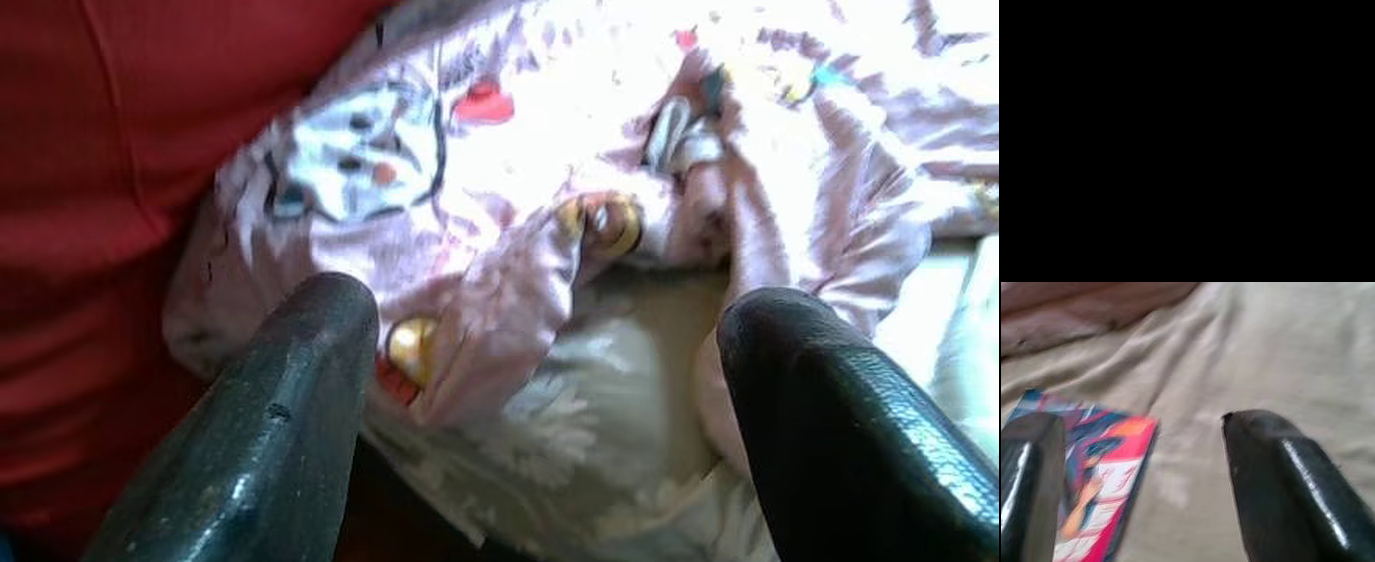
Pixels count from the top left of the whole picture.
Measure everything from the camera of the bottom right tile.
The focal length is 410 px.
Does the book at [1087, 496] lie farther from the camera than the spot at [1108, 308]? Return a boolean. False
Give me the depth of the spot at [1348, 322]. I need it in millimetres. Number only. 559
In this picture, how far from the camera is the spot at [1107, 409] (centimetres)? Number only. 42.6
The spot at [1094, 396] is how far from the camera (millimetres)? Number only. 444
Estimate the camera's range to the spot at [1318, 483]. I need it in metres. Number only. 0.067
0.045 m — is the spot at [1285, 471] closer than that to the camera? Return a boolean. False
